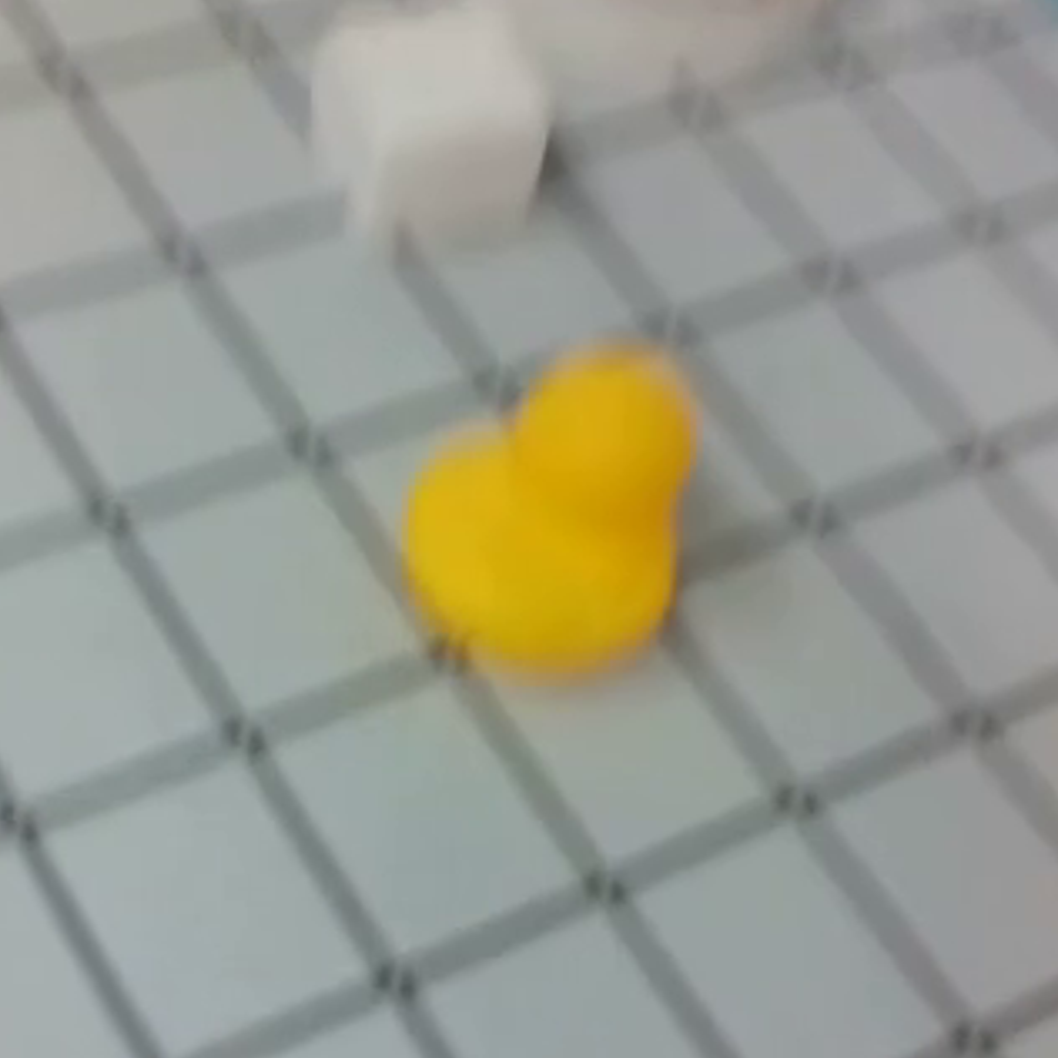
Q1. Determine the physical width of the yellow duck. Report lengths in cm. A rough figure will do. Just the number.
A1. 5

